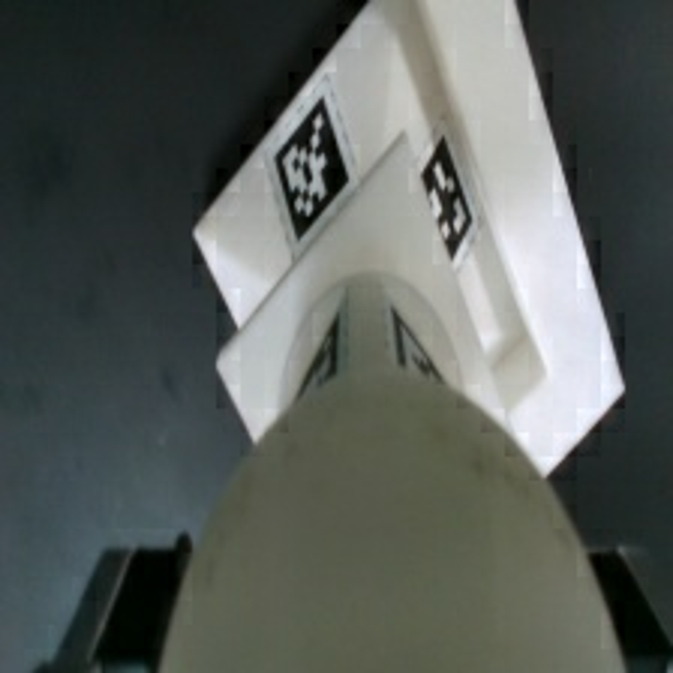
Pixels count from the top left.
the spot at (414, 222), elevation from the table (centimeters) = 6.4
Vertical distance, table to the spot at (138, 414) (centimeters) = 0.0
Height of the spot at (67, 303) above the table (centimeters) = 0.0
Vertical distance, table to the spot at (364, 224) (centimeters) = 6.4
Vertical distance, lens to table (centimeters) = 17.2
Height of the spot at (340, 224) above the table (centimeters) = 6.4
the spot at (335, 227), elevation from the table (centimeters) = 6.3
